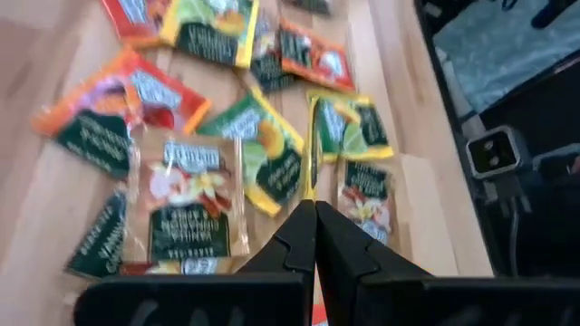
the orange packet at [314, 60] range from camera:
27 cm
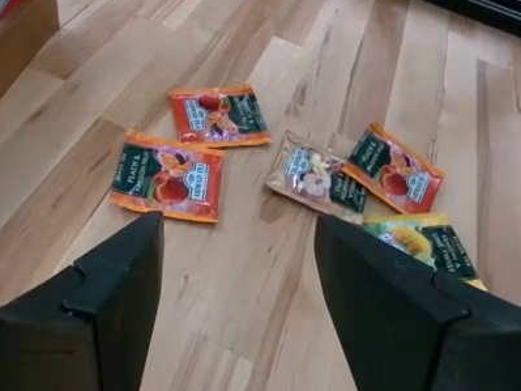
the yellow-green packet at [421, 234] range from camera:
31 cm
